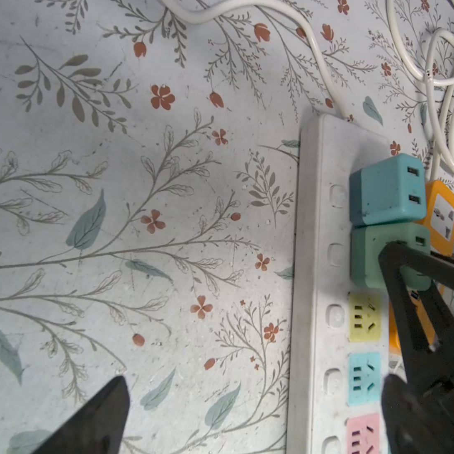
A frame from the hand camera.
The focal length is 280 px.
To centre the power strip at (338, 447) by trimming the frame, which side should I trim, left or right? left
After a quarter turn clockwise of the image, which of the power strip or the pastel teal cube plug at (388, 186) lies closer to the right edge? the pastel teal cube plug
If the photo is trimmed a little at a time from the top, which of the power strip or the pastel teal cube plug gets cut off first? the pastel teal cube plug
